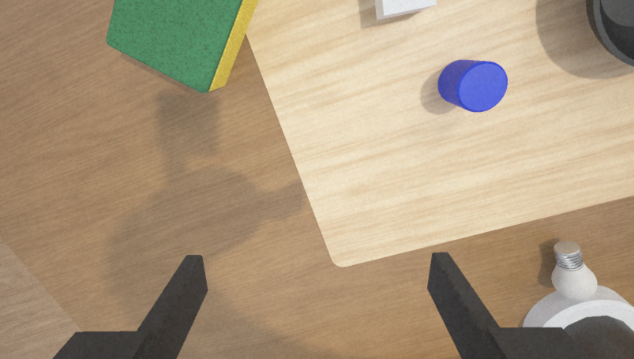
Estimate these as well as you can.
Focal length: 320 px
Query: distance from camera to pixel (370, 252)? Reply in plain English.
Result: Around 10.7 inches.
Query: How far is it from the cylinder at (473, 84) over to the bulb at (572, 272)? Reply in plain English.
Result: Close to 7.1 inches.
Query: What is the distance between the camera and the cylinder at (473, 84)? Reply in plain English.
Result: Estimated at 7.2 inches.
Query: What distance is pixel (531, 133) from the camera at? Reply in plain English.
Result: Roughly 9.0 inches.
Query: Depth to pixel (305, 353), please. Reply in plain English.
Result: Somewhere near 12.7 inches.
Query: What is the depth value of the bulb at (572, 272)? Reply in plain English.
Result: Maybe 9.8 inches.
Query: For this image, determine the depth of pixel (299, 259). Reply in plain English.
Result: It's about 11.0 inches away.
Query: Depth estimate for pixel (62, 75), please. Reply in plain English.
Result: About 8.9 inches from the camera.
